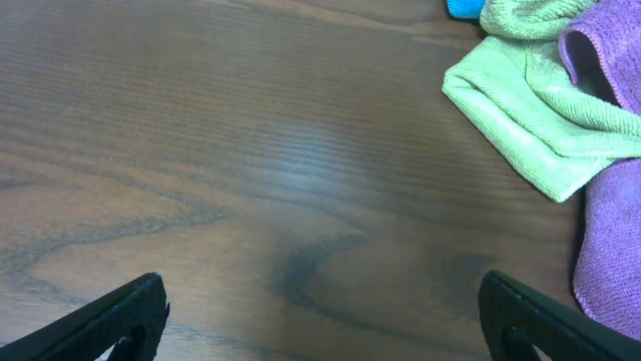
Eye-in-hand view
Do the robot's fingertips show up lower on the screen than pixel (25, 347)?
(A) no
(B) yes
(A) no
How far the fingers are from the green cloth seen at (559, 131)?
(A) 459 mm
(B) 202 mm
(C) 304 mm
(B) 202 mm
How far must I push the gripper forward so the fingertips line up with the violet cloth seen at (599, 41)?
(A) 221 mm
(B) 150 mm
(B) 150 mm
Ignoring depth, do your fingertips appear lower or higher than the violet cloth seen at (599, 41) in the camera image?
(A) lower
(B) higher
(A) lower
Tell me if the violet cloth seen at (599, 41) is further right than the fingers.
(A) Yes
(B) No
(A) Yes
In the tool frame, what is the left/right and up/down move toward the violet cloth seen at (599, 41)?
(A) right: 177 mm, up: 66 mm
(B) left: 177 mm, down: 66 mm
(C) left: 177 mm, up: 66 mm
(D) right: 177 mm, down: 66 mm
(A) right: 177 mm, up: 66 mm
